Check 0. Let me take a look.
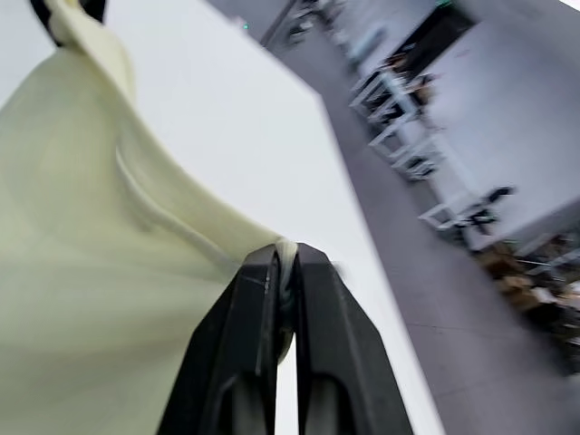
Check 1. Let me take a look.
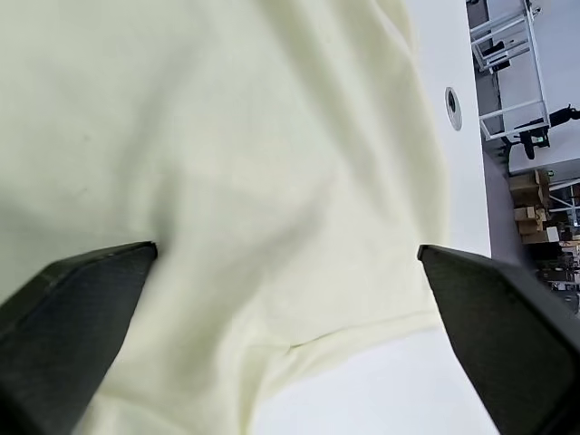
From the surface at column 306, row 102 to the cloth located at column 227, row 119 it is 5.4 centimetres.
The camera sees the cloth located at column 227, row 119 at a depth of 11.3 centimetres.
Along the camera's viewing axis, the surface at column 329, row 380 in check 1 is 14.1 centimetres out.
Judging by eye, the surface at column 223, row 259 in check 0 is 11.0 centimetres from the camera.
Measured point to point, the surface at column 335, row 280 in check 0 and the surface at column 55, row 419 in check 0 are 17.3 centimetres apart.
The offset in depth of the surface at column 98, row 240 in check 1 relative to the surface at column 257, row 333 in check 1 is -2.9 centimetres.
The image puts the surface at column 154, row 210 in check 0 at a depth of 13.1 centimetres.
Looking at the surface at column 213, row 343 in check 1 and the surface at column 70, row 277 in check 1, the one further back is the surface at column 213, row 343 in check 1.
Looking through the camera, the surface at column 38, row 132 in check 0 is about 14.5 centimetres away.
